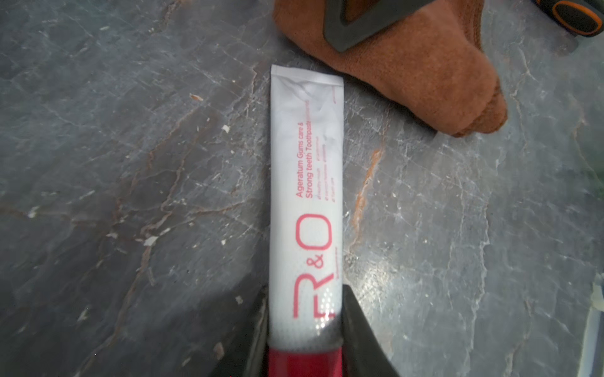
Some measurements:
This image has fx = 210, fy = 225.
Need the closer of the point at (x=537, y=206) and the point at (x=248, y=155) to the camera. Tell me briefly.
The point at (x=248, y=155) is closer.

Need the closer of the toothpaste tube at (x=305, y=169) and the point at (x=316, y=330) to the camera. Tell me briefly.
The point at (x=316, y=330) is closer.

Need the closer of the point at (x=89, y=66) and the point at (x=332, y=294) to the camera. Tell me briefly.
The point at (x=332, y=294) is closer.

